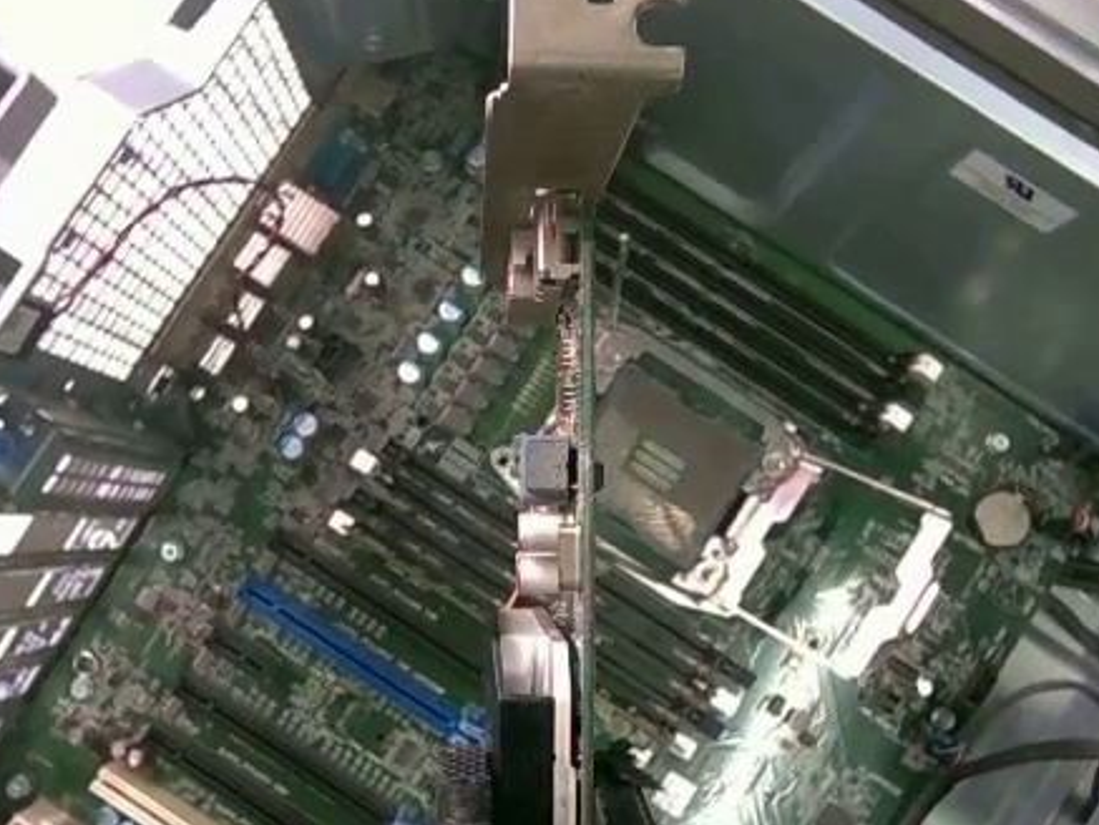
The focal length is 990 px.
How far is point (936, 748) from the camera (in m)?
0.342
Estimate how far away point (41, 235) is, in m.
0.211
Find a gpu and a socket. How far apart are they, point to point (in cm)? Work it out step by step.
Gpu: at (557, 544), depth ≈ 14.9 cm
Socket: at (682, 469), depth ≈ 35.4 cm
Gap across the image ≈ 6.0 cm
Depth gap = 35.4 - 14.9 = 20.5 cm
Total distance = √(gap across the image² + depth gap²) = √(6.0² + 20.5²) = 21.4 cm
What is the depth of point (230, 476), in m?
0.358
